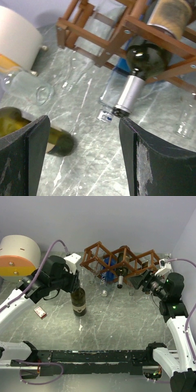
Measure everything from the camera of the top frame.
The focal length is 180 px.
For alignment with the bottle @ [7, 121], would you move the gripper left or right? left
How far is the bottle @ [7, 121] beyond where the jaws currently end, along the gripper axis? 0.097 m
